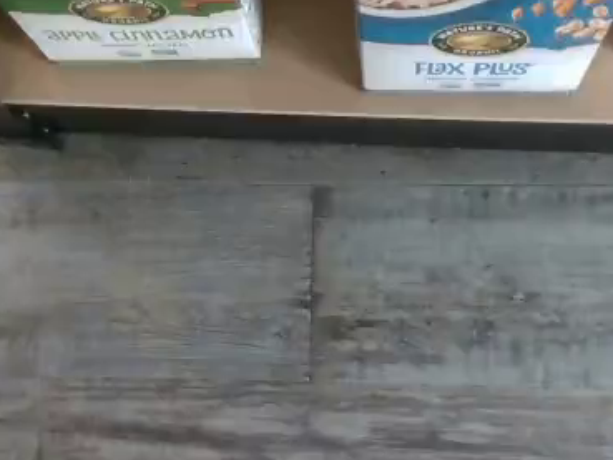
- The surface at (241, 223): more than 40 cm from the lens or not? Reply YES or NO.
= YES
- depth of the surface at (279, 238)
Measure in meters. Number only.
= 0.674
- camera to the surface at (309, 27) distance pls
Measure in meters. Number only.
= 0.614
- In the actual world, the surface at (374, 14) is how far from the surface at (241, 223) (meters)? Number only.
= 0.222
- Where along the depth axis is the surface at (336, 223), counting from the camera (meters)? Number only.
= 0.672
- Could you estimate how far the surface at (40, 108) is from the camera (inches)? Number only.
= 24.8
